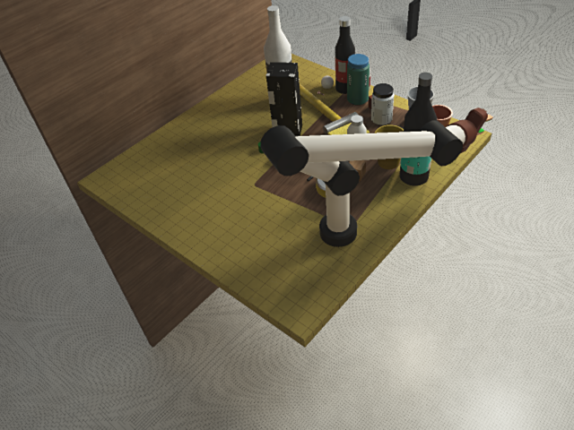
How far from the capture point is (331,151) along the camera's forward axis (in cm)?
105.5

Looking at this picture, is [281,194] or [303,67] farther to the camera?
[303,67]

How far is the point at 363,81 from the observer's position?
1.589 m

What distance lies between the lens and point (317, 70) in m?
1.798

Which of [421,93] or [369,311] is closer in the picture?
[421,93]

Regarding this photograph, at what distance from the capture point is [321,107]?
1.620m

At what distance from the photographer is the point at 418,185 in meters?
1.398

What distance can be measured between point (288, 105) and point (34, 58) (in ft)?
2.008

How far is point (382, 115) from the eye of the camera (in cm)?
154.4

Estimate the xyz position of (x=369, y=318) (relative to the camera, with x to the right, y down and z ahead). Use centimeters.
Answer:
(32.5, 41.0, 217.1)

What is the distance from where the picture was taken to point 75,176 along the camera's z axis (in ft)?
5.044

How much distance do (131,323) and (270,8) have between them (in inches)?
54.51

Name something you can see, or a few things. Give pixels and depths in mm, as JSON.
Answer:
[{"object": "jar", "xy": [382, 104], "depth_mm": 1518}, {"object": "hammer", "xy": [326, 112], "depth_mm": 1603}, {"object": "box", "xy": [284, 96], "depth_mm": 1460}]

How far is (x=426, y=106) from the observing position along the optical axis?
124.4cm

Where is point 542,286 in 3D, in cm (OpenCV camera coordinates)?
(104.2, 29.1, 220.1)

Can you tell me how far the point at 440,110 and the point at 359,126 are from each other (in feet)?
0.856

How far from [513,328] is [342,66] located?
47.85 inches

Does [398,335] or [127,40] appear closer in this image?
[127,40]
